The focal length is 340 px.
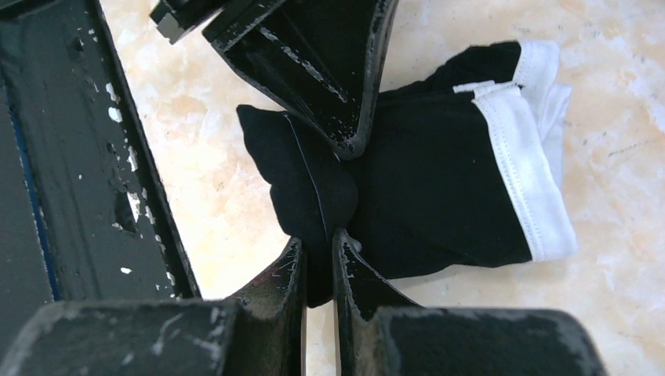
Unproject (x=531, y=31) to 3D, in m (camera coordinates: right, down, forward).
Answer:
(0.116, -0.093, 0.197)

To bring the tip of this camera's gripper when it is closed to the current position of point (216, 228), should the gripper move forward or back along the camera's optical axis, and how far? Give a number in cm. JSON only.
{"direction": "forward", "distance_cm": 3.9}

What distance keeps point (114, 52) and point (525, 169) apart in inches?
9.78

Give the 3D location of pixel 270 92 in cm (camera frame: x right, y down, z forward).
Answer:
(-2.6, -4.1, 14.2)

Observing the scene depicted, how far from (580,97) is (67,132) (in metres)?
0.301

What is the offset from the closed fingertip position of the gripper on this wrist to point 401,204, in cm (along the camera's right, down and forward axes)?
(3.6, -1.4, 1.3)

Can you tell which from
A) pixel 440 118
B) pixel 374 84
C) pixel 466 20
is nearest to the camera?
pixel 374 84

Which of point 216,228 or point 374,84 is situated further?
point 216,228

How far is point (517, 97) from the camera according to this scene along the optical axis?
0.475ft

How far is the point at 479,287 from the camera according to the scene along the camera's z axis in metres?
0.171

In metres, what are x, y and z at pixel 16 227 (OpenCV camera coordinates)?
(-0.180, 0.021, 0.190)

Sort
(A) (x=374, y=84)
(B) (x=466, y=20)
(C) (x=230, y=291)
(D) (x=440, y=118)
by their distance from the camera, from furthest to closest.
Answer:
(B) (x=466, y=20), (C) (x=230, y=291), (D) (x=440, y=118), (A) (x=374, y=84)

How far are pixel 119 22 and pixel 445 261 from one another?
0.250 meters

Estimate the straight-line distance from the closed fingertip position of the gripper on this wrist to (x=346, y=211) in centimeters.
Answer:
1.5

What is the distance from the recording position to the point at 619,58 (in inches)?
7.45

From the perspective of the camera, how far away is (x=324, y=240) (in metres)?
0.130

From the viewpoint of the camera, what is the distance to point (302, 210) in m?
0.137

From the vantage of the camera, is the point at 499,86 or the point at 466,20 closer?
the point at 499,86

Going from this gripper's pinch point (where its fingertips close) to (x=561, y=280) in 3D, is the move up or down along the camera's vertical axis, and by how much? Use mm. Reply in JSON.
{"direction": "down", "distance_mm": 25}

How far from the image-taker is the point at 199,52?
0.696 ft

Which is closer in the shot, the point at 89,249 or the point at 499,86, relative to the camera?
the point at 499,86

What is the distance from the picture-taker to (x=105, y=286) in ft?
0.601

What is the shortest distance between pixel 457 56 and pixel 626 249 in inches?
5.11

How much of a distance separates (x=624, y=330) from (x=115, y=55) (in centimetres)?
32.6

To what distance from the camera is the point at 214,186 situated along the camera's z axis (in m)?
0.193

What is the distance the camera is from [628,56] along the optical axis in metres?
0.189

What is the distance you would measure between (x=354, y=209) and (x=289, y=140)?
0.143 ft
